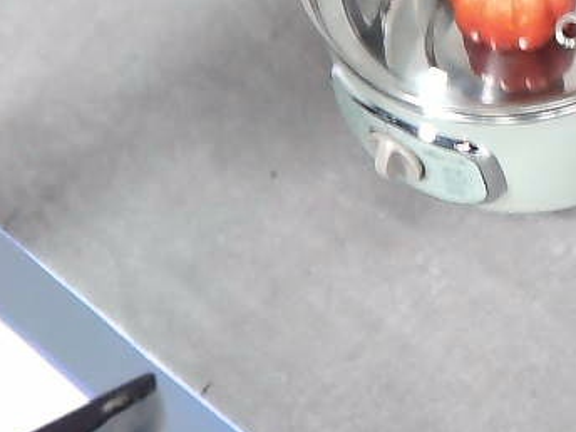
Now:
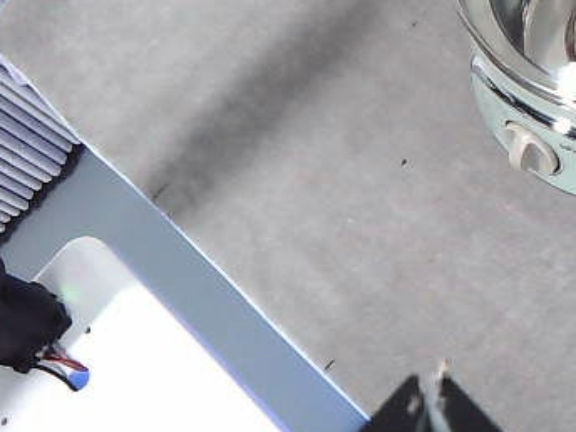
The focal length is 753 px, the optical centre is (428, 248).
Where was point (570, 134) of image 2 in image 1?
[432, 141]
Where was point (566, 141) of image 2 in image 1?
[429, 148]
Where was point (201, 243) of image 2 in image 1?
[60, 271]
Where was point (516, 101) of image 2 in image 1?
[378, 110]
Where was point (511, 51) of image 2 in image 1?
[368, 59]
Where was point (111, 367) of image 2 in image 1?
out of view
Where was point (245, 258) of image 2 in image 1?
[109, 284]
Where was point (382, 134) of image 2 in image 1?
[249, 147]
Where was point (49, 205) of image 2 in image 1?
out of view
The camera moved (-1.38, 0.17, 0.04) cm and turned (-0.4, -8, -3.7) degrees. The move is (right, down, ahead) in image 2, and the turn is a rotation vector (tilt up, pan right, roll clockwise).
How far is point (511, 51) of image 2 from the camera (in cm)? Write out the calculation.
Same point in image 1: (368, 59)
Lens distortion: small
With the camera's turn undone = (368, 59) rotated by (0.4, 8, 3.7) degrees = (486, 53)
Parallax in x = 486 - 511 = -25 px
Pixels from centre = 486 - 428 = 58 px
Depth = (focal length × move right - pixels from centre × move ahead) / parallax = (753 × (-1.38) - 58 × 0.04) / (-25) = (-1039.14 - 2.32) / (-25) = -1041.46 / (-25) = 41.7 cm
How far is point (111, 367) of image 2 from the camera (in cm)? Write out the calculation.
Same point in image 1: out of view, so can't triangulate
Depth by eye ≈ 56.1 cm
